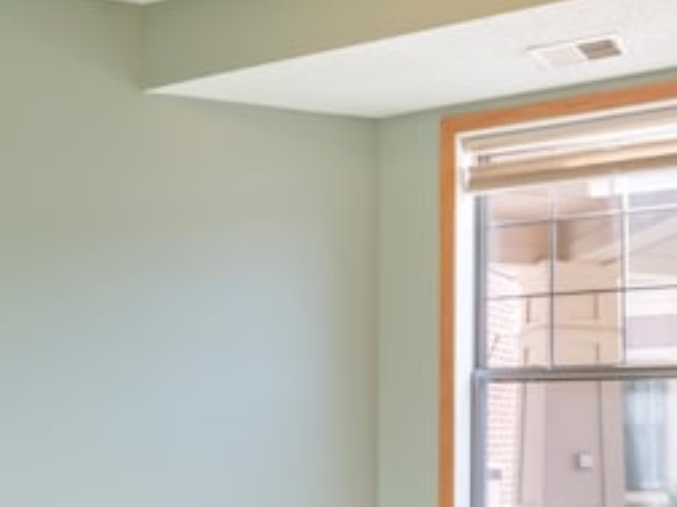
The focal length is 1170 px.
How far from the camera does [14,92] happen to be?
4031 mm

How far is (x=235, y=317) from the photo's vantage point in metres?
4.19

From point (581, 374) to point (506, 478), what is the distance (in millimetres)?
486

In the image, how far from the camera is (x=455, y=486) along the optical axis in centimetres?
407

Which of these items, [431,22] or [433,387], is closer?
[431,22]

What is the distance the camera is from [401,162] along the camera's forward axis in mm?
4353

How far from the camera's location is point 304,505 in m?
4.18

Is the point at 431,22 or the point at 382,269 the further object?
the point at 382,269

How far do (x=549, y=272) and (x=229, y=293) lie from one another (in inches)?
44.5

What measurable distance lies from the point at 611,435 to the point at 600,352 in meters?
0.29

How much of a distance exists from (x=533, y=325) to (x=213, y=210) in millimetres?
1197

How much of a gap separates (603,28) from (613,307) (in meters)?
1.01

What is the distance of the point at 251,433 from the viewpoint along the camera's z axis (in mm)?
4157

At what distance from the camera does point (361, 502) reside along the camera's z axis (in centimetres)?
424

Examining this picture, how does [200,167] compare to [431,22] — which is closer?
[431,22]

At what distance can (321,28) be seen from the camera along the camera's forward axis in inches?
145

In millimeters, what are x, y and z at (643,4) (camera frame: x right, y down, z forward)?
(826, -673, 3174)

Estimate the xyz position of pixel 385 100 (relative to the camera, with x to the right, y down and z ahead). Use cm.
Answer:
(17, -53, 419)

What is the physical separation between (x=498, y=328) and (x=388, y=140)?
816 millimetres

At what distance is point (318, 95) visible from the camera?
415cm

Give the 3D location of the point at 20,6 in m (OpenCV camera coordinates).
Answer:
(-1.03, -0.80, 4.07)
